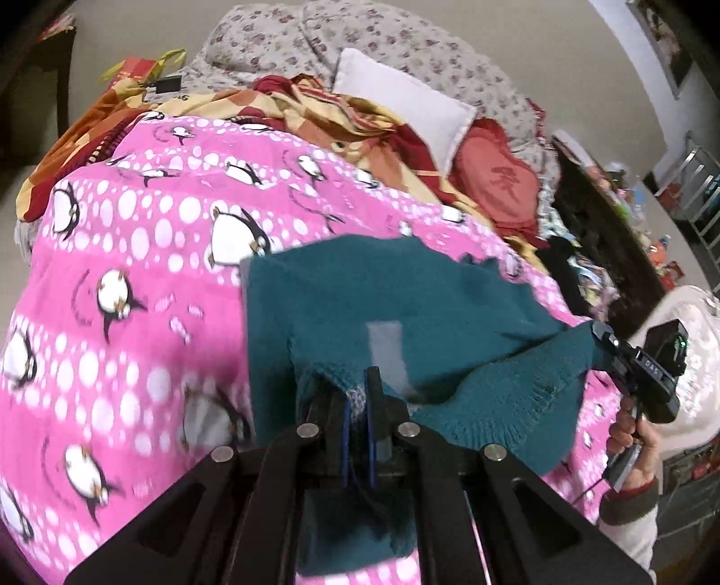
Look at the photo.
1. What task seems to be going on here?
Folding a garment
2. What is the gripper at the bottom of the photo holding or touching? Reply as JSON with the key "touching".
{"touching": "teal knitted garment"}
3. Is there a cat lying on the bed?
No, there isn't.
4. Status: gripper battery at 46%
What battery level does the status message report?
46%
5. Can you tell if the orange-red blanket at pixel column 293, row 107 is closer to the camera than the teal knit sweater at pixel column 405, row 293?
no
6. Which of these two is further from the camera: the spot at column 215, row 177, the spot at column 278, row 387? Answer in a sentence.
The more distant is the spot at column 215, row 177.
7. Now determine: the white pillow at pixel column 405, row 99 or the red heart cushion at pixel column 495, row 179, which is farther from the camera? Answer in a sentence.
It would be the red heart cushion.
